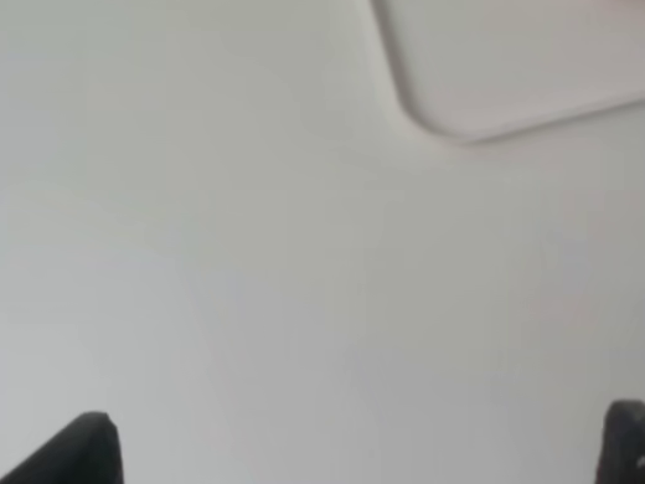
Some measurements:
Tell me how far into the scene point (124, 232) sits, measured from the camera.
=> 40 cm.
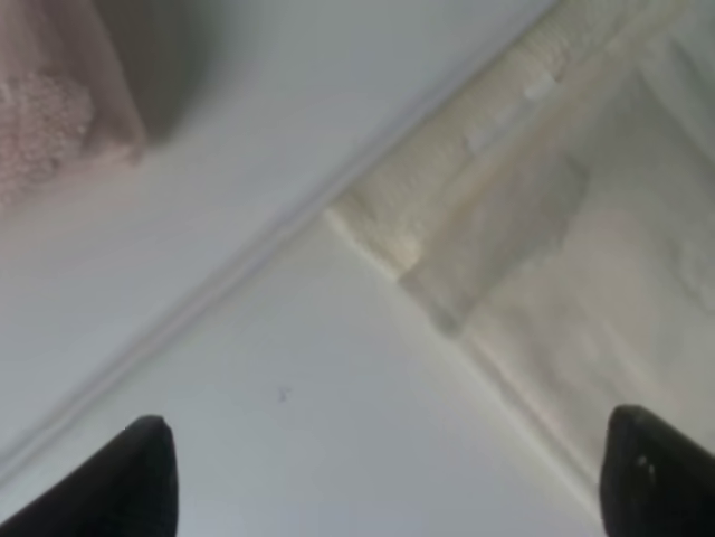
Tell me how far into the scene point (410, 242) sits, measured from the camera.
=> 20 cm.
